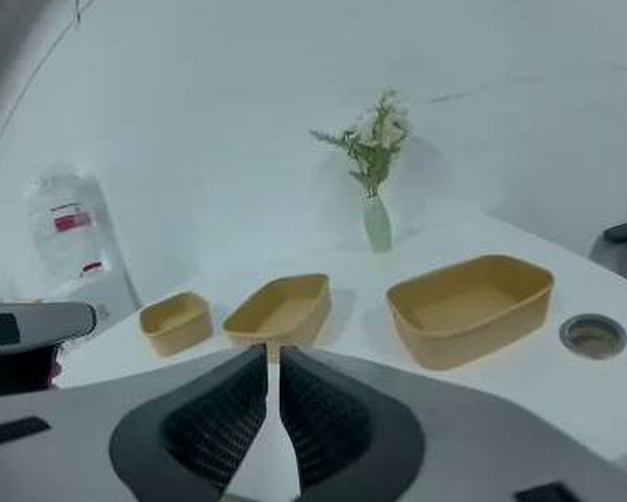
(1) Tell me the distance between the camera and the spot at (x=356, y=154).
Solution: About 54.6 centimeters
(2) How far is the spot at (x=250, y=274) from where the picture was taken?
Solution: About 68.1 centimeters
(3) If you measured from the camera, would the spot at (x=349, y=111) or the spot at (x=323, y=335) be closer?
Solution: The spot at (x=323, y=335)
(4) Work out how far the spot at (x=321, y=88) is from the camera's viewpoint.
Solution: About 59.1 centimeters
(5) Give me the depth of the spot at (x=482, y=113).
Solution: About 54.0 centimeters
